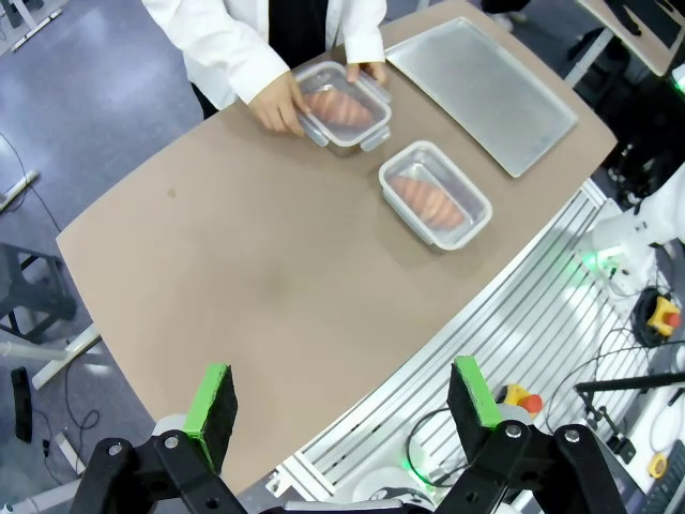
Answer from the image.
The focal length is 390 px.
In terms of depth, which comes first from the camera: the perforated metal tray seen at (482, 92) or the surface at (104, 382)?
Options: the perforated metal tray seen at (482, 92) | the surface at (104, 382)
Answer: the perforated metal tray seen at (482, 92)
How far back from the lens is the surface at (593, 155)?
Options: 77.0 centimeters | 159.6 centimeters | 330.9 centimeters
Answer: 77.0 centimeters
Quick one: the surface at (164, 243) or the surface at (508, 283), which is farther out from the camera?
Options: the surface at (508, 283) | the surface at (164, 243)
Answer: the surface at (508, 283)
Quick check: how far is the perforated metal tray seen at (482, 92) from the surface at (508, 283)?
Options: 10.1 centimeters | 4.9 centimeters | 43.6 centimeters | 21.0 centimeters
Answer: 43.6 centimeters
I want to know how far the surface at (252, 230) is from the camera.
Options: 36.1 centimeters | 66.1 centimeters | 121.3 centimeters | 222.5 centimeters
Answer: 66.1 centimeters
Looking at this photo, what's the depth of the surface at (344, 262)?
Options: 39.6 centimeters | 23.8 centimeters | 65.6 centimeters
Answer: 65.6 centimeters
